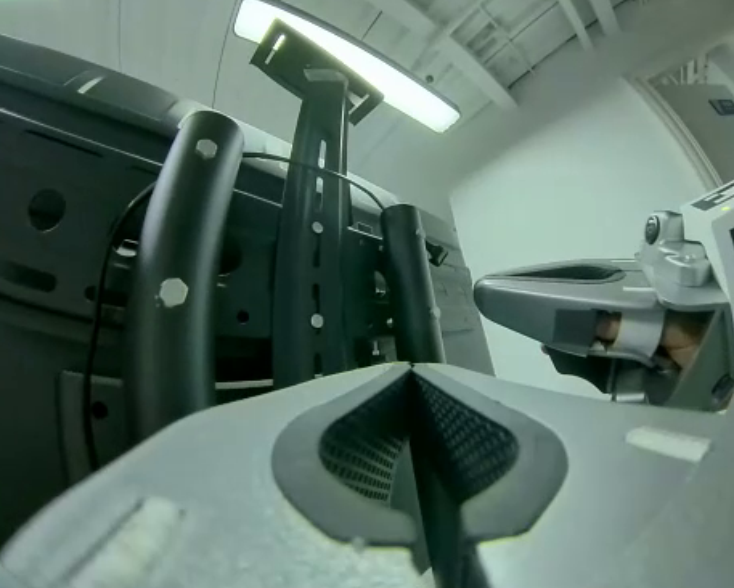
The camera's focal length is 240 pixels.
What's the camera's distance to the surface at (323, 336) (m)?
0.208
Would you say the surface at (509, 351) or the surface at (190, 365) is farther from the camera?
surface at (509, 351)
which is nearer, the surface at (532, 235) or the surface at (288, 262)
surface at (288, 262)
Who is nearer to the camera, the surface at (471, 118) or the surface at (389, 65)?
surface at (389, 65)
